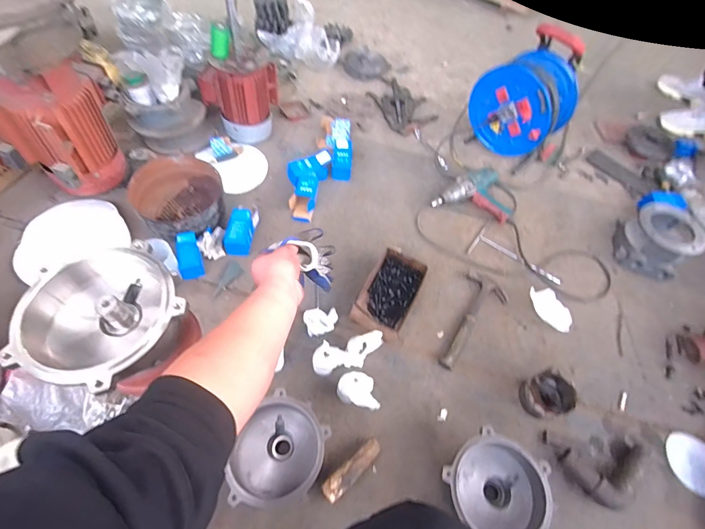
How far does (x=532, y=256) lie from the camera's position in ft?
3.890

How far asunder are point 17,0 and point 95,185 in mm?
472

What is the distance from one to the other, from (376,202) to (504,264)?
1.482 feet

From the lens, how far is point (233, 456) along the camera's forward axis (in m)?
0.749

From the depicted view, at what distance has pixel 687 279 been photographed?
1301 millimetres

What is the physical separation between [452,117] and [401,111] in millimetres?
215

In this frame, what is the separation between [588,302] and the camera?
1105 millimetres

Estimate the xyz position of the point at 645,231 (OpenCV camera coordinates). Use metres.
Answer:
(0.873, -0.099, 1.113)

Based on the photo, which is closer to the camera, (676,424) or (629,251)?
(676,424)

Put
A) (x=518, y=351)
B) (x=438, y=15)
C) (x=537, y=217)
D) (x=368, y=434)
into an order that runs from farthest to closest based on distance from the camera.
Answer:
(x=438, y=15), (x=537, y=217), (x=518, y=351), (x=368, y=434)

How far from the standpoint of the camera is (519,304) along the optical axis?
1067mm

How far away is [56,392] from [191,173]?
2.244 feet

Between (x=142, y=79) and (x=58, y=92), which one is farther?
(x=142, y=79)

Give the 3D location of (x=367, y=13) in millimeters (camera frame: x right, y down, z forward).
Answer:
(82, -1377, 2049)

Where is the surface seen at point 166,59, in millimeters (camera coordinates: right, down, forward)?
(-531, -587, 1069)

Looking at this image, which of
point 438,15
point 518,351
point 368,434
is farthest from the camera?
point 438,15

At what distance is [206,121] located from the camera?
1343mm

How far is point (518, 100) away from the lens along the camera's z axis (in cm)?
124.5

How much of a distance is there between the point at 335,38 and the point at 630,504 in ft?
6.367

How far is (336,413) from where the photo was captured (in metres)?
0.867

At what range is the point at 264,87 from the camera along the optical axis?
1238 millimetres

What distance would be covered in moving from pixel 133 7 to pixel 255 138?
0.811 meters

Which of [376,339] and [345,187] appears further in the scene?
[345,187]
